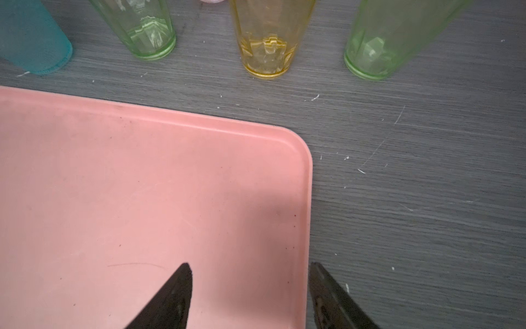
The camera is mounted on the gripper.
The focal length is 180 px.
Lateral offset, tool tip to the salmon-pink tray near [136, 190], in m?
left 0.107 metres
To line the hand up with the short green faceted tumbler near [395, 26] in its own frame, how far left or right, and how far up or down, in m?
right 0.124 metres, then up 0.116 metres
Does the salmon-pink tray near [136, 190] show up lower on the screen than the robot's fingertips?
no
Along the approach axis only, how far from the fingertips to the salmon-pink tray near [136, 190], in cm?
8.3 centimetres
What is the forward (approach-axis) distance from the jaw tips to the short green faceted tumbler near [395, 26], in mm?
127 millimetres
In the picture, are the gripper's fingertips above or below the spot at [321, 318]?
above
